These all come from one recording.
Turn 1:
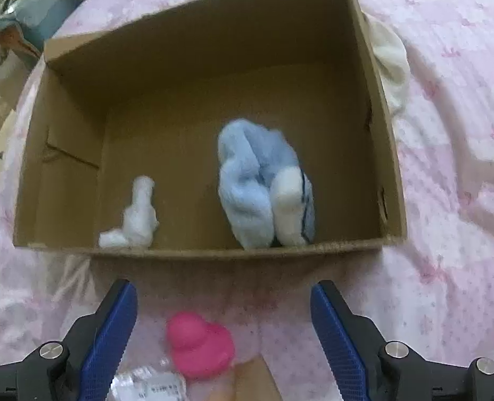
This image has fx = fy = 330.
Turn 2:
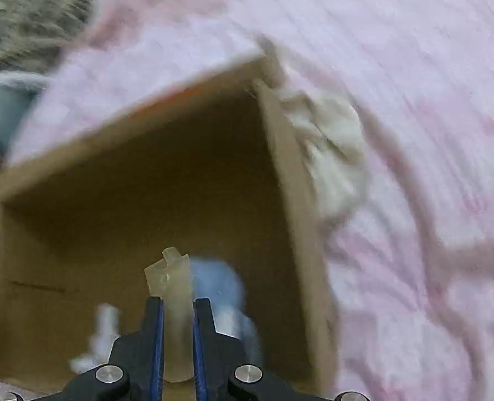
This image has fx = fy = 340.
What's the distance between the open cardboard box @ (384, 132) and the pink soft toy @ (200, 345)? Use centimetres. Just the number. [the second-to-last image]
17

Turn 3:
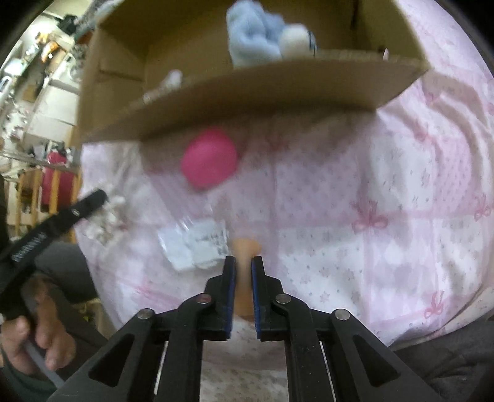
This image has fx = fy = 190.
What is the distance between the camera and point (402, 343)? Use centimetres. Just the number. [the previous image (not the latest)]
21

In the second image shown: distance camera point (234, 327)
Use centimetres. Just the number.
20

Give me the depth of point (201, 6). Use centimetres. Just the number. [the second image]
86

